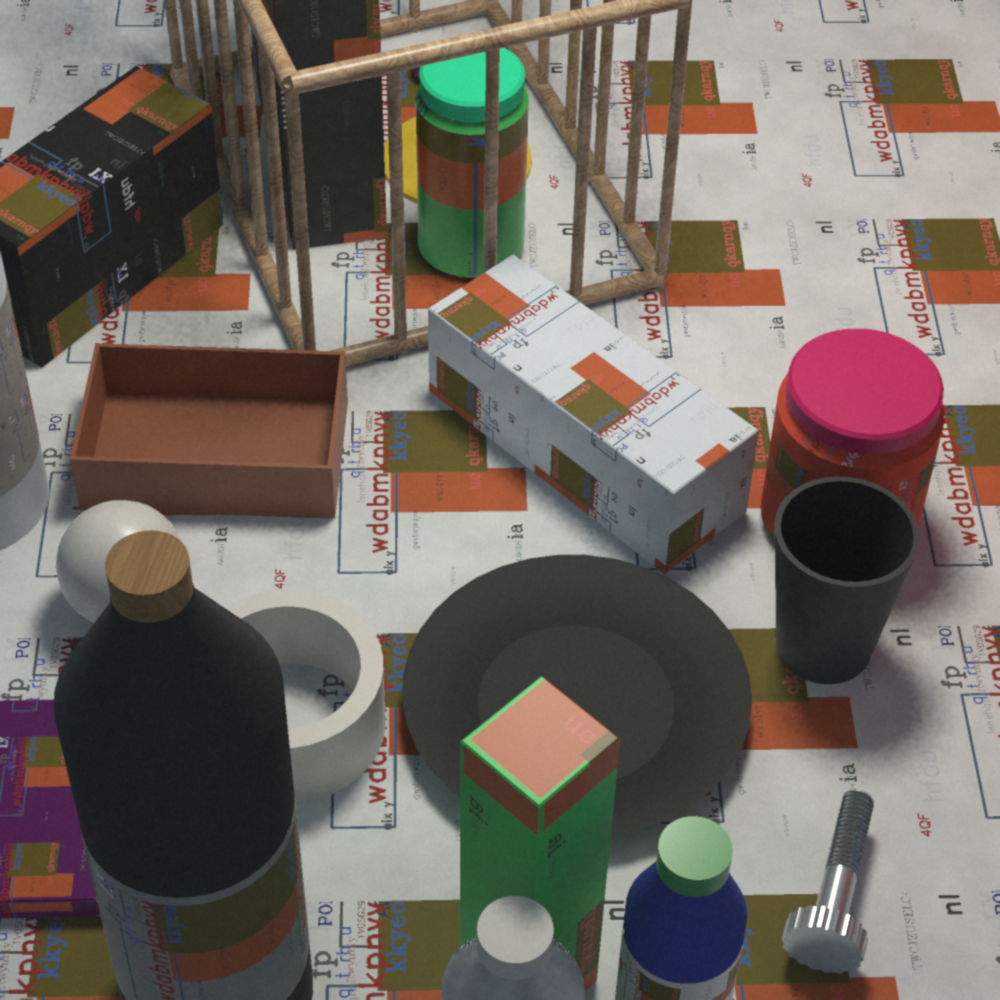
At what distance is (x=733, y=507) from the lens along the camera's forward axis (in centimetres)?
120.2

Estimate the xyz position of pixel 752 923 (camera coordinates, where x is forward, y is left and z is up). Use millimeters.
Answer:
(1048, -120, -202)

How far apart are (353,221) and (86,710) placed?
23.18 inches

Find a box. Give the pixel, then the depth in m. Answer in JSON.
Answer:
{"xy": [539, 816], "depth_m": 0.862}

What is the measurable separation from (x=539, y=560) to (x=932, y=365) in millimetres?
230

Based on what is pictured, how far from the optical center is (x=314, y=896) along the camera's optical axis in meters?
1.054

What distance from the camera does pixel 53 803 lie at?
1069mm

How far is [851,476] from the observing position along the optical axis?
1.125m

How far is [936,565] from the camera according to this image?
1196 millimetres

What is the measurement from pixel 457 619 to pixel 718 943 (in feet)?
0.960

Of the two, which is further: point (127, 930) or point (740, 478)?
point (740, 478)

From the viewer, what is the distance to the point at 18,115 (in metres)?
1.437

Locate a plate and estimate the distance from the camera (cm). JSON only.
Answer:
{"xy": [599, 659], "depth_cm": 114.5}

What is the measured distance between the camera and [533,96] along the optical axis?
4.782 ft

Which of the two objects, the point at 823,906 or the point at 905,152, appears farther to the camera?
the point at 905,152

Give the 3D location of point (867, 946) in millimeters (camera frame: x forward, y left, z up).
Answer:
(1040, -174, -211)

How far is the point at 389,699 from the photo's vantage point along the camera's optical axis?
1.131m

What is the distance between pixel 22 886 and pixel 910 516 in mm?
467

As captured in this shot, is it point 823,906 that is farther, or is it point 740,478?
point 740,478
